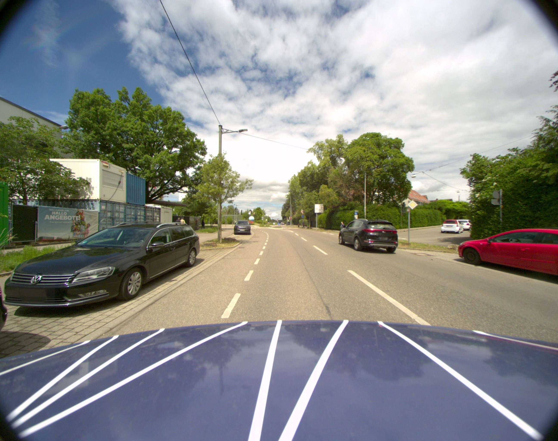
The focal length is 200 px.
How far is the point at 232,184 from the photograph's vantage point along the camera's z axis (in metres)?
12.4

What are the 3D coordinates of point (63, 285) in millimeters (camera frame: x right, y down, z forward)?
(-3474, 1005, 3144)

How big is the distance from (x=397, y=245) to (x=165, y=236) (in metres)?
8.37

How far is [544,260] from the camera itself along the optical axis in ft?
16.9

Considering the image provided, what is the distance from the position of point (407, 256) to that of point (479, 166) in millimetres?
9289

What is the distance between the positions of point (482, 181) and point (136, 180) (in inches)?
1016

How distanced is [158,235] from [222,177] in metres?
7.34

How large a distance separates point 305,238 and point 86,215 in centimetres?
1579

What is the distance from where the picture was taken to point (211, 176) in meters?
11.6

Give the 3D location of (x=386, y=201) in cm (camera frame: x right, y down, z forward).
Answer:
(1841, -371, 3397)

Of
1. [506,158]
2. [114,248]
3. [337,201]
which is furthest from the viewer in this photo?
[337,201]

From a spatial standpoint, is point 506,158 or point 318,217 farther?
point 318,217

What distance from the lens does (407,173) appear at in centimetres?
2849

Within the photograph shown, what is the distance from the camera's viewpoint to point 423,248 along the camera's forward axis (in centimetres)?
1115

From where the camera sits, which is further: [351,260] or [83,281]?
[351,260]

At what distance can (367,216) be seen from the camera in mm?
28473

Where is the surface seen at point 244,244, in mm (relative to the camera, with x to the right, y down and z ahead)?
(-2554, 1567, 14012)

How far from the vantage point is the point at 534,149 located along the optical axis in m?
9.85

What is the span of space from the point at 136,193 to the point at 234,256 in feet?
45.1

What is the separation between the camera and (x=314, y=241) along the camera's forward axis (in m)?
15.7

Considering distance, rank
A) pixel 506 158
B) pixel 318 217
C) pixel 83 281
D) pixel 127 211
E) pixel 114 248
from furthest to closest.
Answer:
pixel 318 217
pixel 127 211
pixel 506 158
pixel 114 248
pixel 83 281

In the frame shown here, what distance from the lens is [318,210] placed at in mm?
34189

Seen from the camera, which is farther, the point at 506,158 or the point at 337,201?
the point at 337,201
